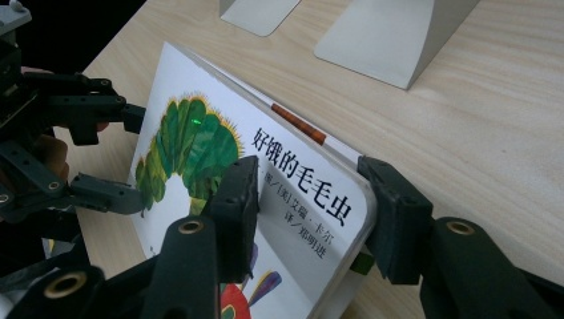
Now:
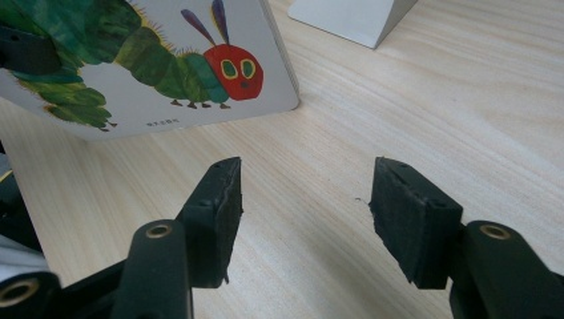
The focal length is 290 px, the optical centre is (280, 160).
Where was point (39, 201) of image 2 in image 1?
[96, 247]
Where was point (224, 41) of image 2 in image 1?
moved
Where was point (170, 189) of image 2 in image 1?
hidden
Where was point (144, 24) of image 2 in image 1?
moved
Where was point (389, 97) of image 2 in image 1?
[424, 147]
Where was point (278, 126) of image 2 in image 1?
hidden
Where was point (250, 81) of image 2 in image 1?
moved
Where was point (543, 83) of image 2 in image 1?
out of view
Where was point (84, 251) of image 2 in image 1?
hidden
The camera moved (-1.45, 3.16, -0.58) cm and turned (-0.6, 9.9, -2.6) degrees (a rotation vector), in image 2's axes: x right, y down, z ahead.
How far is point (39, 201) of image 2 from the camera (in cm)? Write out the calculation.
Match in image 1: (96, 247)
Lens distortion: small
With the camera's turn undone = (96, 247) rotated by (0.6, -9.9, 2.6) degrees = (12, 245)
Disparity in y = 245 - 201 = 44 px
Pixels from centre = 245 - 160 = 85 px
Depth = (focal length * move down - pixels from centre * move ahead) / disparity = (290 * 3.16 - 85 * (-0.58)) / 44 = (916.4 - (-49.3)) / 44 = 965.7 / 44 = 21.9 cm
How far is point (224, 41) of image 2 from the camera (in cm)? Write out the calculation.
Match in image 1: it moved, so can't triangulate
Depth: about 14.3 cm
